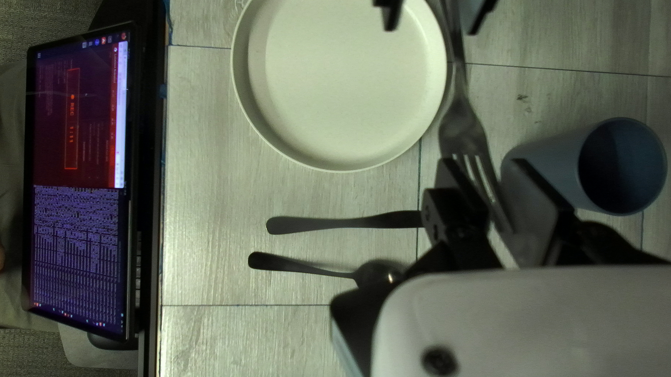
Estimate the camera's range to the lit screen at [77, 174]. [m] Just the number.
0.459
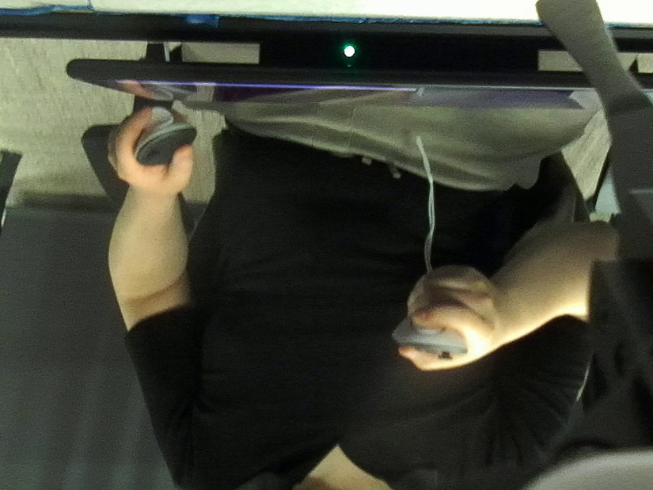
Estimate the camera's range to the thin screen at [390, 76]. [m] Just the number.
0.460
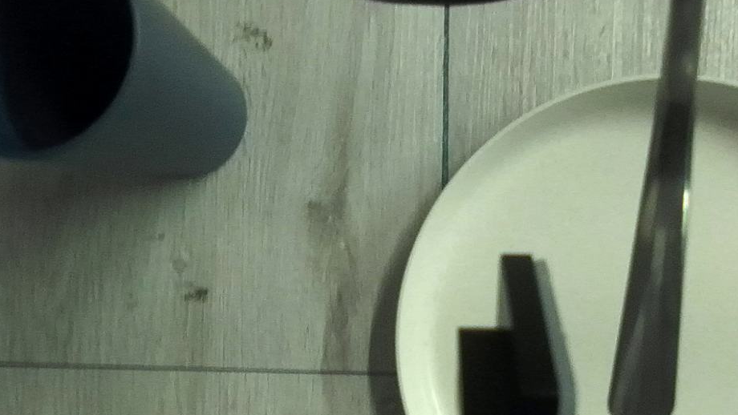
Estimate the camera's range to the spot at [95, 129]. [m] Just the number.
0.323
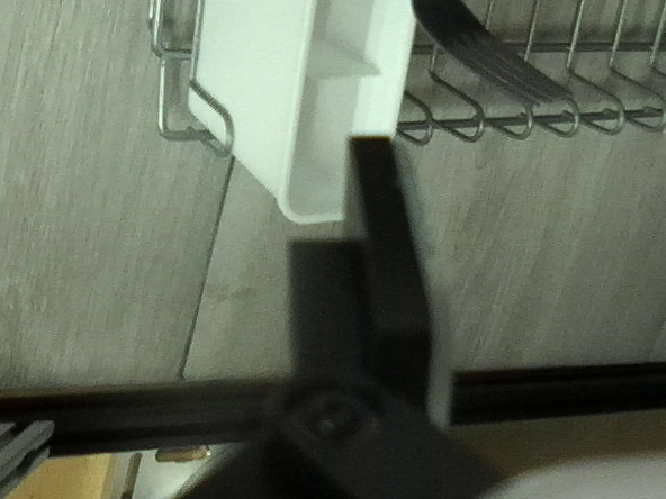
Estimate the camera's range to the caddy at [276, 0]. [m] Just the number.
0.415
